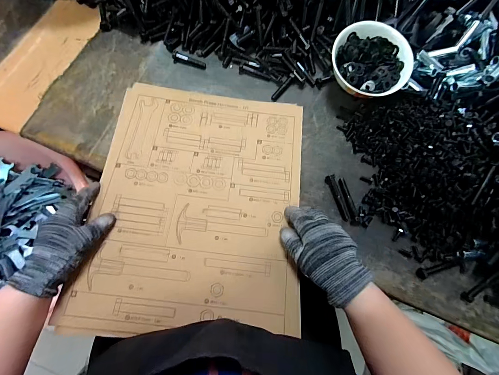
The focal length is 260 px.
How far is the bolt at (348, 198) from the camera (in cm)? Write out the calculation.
Opposite edges: (342, 178), (356, 225)
Real size: about 8.1 cm
Apparent size = sqrt((356 - 342)^2 + (225 - 178)^2) = 49 px
Distance from the camera = focal length * real size / apparent size = 260 * 8.1 / 49 = 43.0 cm
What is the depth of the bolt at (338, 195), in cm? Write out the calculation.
Opposite edges: (328, 175), (346, 222)
Real size: about 8.2 cm
Apparent size = sqrt((346 - 328)^2 + (222 - 175)^2) = 50 px
Distance from the camera = focal length * real size / apparent size = 260 * 8.2 / 50 = 42.6 cm
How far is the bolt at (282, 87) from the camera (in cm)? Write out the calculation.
Opposite edges: (294, 75), (271, 101)
Real size: about 6.4 cm
Apparent size = sqrt((294 - 271)^2 + (101 - 75)^2) = 35 px
Distance from the camera = focal length * real size / apparent size = 260 * 6.4 / 35 = 47.5 cm
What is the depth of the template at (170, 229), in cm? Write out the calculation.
Opposite edges: (50, 318), (300, 318)
Real size: about 37.8 cm
Apparent size = 300 - 50 = 250 px
Distance from the camera = focal length * real size / apparent size = 260 * 37.8 / 250 = 39.3 cm
